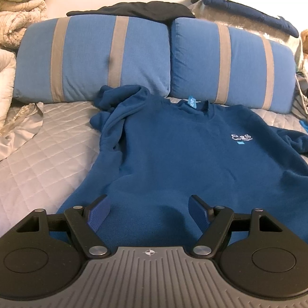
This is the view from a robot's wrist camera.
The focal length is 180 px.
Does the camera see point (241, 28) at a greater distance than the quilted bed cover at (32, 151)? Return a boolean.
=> true
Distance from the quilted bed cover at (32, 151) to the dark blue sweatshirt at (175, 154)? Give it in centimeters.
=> about 31.6 centimeters
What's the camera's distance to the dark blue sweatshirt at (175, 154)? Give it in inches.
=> about 12.3 inches
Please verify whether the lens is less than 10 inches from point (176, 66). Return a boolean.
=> false
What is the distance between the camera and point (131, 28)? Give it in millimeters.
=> about 469 millimeters
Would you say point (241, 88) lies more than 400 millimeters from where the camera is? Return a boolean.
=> true
